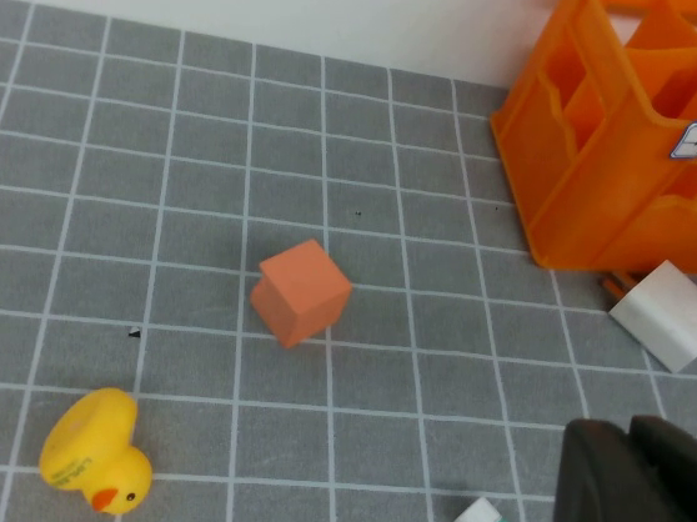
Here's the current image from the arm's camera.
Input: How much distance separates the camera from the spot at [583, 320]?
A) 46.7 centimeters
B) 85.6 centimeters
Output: A)
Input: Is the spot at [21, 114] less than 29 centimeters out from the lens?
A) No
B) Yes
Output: A)
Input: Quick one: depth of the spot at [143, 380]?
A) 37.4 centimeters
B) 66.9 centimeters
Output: A)
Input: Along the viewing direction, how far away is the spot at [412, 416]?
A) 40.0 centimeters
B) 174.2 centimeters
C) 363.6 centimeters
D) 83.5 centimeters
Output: A)
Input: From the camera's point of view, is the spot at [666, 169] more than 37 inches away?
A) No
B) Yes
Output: A)
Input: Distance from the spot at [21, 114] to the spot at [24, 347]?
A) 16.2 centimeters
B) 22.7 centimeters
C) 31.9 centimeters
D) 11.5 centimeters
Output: A)
